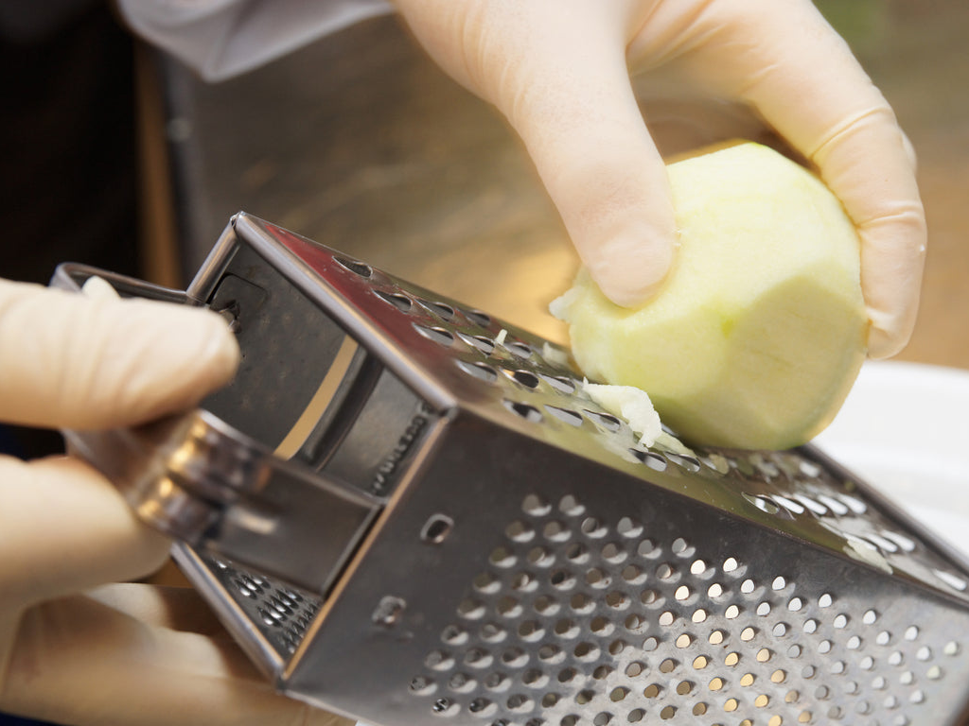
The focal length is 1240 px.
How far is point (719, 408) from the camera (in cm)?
29.7
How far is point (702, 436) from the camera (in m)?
0.308
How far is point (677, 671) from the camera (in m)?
0.282
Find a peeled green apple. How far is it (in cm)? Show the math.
Position in the image: (737, 306)
Opposite edges: (670, 426), (811, 174)
Apparent span = √((811 − 670)² + (426 − 174)²) = 289 px
Real span ≈ 6.8 cm
Depth = focal length × real span ÷ apparent span = 1240 × 6.8 ÷ 289 = 29.2 cm
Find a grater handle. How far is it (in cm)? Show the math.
Position in the image: (224, 484)
Opposite edges: (51, 285), (340, 570)
Apparent span = √((340 − 51)² + (570 − 285)²) = 406 px
Real span ≈ 7.3 cm
Depth = focal length × real span ÷ apparent span = 1240 × 7.3 ÷ 406 = 22.3 cm
